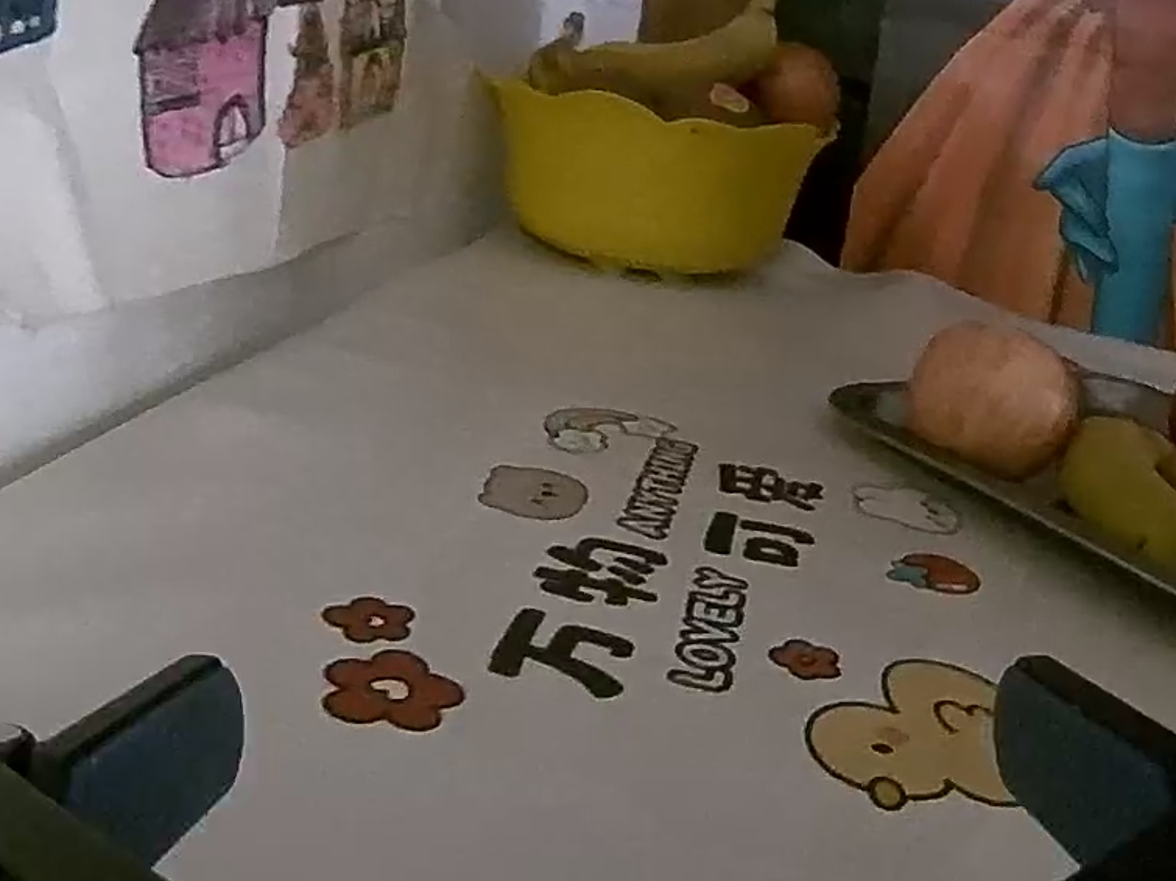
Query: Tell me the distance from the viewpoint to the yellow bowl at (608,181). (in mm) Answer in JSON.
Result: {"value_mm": 628}
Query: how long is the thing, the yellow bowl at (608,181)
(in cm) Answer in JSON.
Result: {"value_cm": 16.7}
